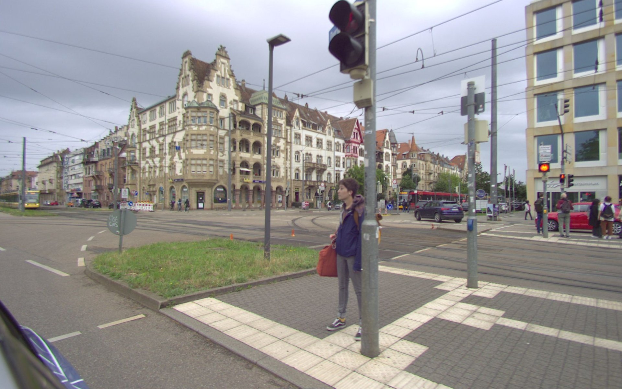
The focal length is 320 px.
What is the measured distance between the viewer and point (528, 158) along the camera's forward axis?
29546 mm

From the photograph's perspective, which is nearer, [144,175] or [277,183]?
[277,183]

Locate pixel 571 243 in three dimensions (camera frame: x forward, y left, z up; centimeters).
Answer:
(1199, -983, -180)

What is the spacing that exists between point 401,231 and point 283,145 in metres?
43.6

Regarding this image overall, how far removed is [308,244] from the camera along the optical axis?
1143 cm

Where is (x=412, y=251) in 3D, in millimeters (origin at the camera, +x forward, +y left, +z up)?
(10056, -3311, -1752)

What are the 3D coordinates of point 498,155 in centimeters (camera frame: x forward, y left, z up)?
(2415, -1435, 272)

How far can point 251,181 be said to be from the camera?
53.1 m

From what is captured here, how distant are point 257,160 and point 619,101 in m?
43.7

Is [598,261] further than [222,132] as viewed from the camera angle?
No

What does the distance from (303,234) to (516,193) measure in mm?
49475

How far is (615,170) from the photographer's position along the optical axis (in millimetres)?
25563

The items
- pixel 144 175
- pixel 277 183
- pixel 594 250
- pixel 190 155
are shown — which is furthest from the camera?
pixel 144 175

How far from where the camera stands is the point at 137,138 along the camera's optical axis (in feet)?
211

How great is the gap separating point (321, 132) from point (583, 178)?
4909 cm

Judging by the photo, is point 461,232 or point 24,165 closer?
point 461,232

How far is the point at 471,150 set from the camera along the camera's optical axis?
3625 centimetres

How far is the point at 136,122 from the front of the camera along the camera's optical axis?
64560 millimetres

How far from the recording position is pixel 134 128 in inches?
2567

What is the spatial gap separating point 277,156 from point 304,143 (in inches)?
383

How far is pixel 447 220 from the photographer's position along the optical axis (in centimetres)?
2242

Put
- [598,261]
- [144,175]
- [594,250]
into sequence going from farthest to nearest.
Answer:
1. [144,175]
2. [594,250]
3. [598,261]

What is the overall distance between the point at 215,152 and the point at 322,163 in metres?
26.9
